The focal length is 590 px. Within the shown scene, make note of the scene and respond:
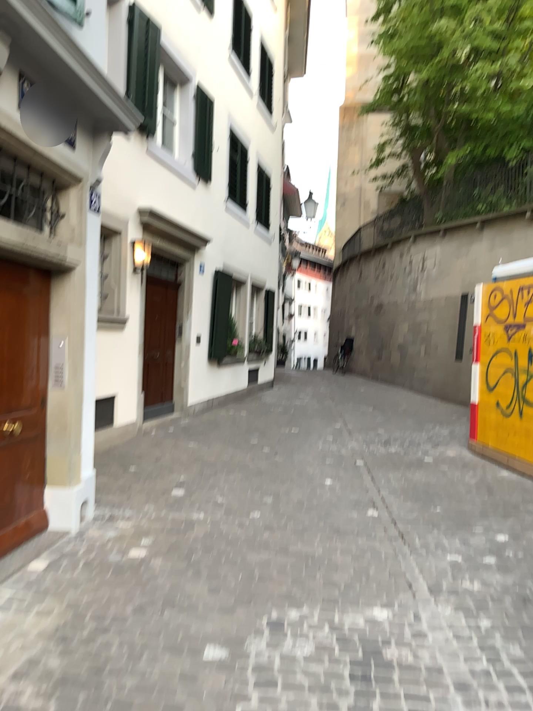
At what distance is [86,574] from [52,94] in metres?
2.89

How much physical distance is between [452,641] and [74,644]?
1841 mm

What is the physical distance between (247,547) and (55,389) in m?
1.72

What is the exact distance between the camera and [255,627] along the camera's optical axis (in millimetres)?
3012

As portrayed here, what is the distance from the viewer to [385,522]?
4762 millimetres

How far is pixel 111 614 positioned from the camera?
3.06 m

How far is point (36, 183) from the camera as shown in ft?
12.2

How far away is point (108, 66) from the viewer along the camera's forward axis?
4.94 metres

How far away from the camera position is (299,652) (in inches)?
111

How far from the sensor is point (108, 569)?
3.59 metres

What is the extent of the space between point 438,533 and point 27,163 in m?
3.86

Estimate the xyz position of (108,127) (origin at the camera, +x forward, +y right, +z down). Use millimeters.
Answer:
(4230, -1136, -1608)

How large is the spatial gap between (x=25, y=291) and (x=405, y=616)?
9.78 feet

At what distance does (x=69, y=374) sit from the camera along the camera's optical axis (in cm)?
416

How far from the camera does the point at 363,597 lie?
3436 mm

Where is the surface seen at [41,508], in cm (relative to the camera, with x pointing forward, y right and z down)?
(409, -156, 107)

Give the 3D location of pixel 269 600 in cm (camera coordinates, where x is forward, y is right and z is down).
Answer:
(333, 1, 138)
